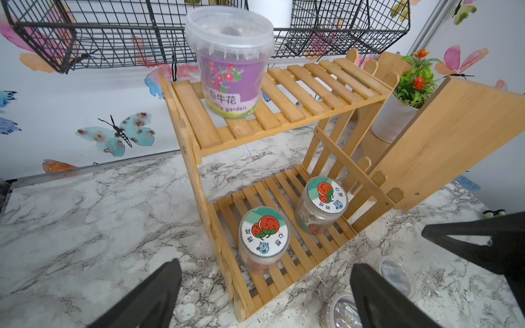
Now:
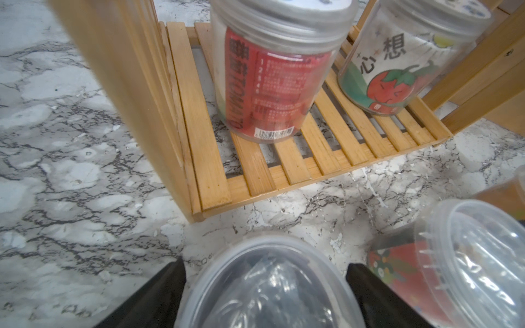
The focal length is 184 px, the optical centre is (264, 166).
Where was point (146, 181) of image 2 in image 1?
[215, 306]
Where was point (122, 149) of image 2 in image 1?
[200, 291]
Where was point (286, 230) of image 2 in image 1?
[281, 314]
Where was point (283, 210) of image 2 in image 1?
[278, 303]
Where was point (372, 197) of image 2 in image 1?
[320, 282]
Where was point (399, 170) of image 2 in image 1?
[333, 261]
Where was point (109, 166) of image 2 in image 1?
[198, 302]
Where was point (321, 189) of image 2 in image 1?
[295, 286]
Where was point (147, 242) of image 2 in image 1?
out of view
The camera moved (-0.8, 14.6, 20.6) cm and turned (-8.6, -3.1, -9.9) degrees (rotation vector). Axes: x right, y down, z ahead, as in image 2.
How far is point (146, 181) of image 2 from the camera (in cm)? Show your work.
Match in image 1: (215, 306)
Lens distortion: small, but non-square pixels can throw off triangulation
Depth ≈ 14.1 cm
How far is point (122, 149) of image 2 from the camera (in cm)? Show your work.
Match in image 1: (200, 291)
Lens distortion: small, but non-square pixels can throw off triangulation
Depth ≈ 14.8 cm
